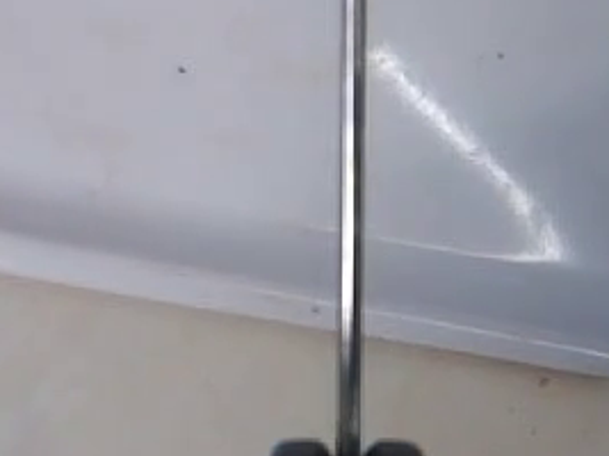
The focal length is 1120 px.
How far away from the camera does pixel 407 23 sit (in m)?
0.23

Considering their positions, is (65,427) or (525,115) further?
(525,115)

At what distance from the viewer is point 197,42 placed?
0.709 ft

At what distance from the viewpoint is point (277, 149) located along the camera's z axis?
21.5cm

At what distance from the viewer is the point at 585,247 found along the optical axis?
22.3 cm

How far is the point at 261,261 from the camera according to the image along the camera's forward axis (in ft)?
0.68

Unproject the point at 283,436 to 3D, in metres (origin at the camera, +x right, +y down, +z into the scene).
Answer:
(-0.004, 0.039, 0.209)

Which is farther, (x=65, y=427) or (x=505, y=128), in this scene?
(x=505, y=128)

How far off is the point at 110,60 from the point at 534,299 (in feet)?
0.31

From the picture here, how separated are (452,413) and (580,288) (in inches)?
1.39

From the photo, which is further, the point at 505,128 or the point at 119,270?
the point at 505,128

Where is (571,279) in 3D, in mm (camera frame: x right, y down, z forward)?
(53, 10, 220)

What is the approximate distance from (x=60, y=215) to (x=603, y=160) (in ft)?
0.35

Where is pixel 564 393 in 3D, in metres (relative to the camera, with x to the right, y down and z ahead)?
(0.051, 0.032, 0.219)

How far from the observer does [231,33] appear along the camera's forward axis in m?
0.22

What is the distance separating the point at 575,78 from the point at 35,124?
10.8 cm

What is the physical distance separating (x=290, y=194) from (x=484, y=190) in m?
0.04

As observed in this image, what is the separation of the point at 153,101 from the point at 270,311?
4.6 centimetres

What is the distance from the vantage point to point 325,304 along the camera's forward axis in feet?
0.67

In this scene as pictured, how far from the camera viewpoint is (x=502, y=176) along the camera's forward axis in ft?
0.73

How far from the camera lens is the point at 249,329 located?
0.693 feet
